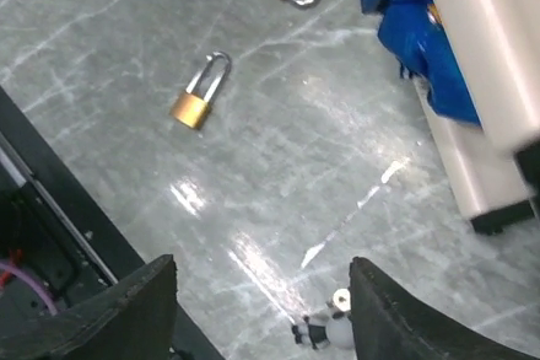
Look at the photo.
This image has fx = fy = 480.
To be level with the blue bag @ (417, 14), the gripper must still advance 0.177 meters.
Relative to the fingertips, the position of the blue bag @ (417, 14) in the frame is higher.
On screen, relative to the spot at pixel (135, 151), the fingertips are lower.
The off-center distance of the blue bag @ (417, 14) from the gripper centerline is 0.082 meters right.
